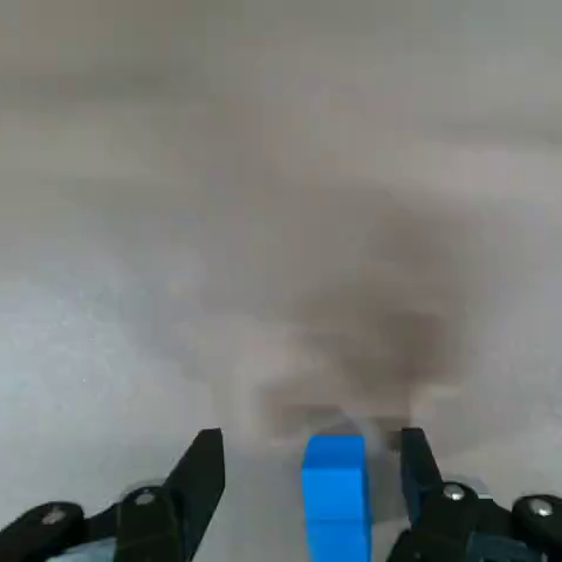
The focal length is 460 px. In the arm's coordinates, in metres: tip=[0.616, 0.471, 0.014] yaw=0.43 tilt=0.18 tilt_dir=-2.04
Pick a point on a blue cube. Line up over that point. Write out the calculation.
Blue cube: at (335, 485)
Going straight down, the gripper lands at: (315, 441)
Error right in the image ≈ 0.011 m
Error up in the image ≈ -0.003 m
Image right, in the arm's axes = (cos(yaw), sin(yaw)) = (cos(0.43), sin(0.43)) = (0.909, 0.417)
Image up, in the arm's axes = (-sin(yaw), cos(yaw)) = (-0.417, 0.909)
Move = error right · image right + error up · image up = 0.011 · (0.909, 0.417) + (-0.003) · (-0.417, 0.909) = (0.011, 0.002) m
New position = tip + move = (0.616, 0.471) + (0.011, 0.002) = (0.627, 0.473) m
Length of the move = √(0.011² + 0.002²) = 0.011 m
Already lined up (within 0.02 m)? 0.011 < 0.02, so yes
